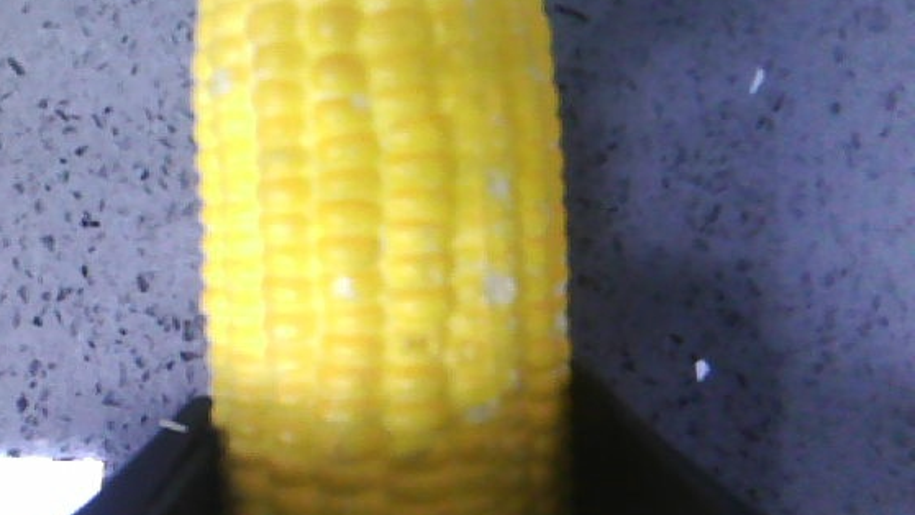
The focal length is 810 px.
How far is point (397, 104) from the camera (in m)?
0.094
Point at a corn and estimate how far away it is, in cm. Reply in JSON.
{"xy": [377, 99], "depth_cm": 9.4}
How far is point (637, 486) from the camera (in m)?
0.087
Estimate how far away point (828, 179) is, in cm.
14.2
